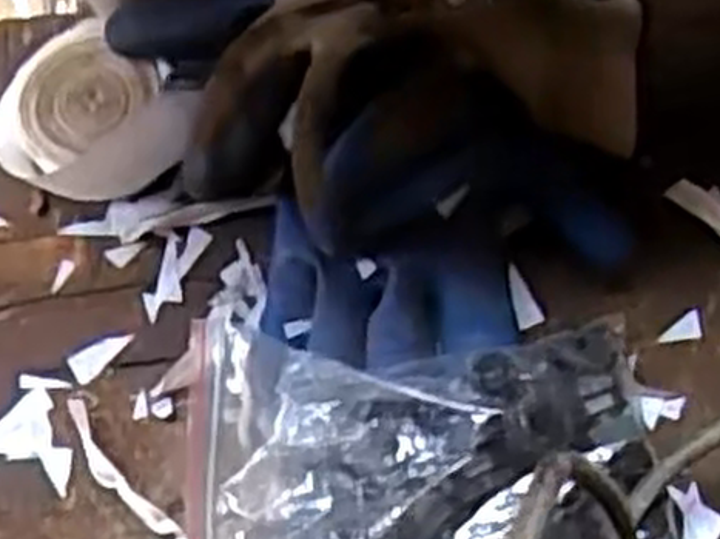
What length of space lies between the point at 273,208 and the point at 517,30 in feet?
0.37

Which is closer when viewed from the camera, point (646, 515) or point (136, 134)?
point (646, 515)

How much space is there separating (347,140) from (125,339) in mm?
119

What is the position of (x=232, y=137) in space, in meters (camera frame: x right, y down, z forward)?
(-0.044, -0.045, 0.426)

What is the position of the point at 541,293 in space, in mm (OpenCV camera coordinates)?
(67, 9, 448)

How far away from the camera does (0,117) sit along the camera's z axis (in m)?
0.46

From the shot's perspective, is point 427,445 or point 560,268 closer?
point 427,445

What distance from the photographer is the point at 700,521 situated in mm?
415

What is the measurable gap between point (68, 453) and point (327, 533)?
0.11 meters

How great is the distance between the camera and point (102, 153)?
1.481 feet

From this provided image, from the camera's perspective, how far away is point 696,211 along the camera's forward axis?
1.452 feet

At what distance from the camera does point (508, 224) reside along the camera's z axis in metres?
0.46

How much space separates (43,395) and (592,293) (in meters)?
0.20

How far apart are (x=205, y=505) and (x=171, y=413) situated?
1.87 inches

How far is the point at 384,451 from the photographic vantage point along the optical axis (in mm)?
394

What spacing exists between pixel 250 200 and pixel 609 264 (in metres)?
0.14

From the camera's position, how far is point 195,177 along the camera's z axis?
44.2 cm

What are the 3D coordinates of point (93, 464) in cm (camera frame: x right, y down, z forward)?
(-9.4, 6.9, 43.7)

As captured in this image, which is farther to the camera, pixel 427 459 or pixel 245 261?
pixel 245 261

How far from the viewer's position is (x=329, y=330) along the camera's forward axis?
442mm

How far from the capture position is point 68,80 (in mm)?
459
